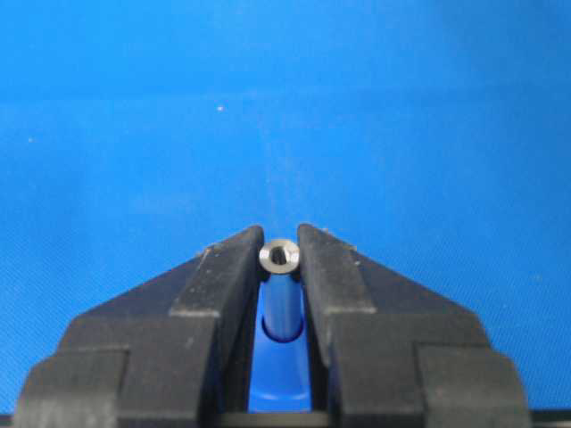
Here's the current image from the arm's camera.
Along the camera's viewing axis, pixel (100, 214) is 256 millimeters out.
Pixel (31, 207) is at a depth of 257 millimeters.
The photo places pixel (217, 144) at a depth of 284 millimeters.
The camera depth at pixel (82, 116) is 290 millimeters.
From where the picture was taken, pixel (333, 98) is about 307 millimeters away.
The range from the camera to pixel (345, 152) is 285 millimeters.
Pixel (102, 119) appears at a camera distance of 289 millimeters.
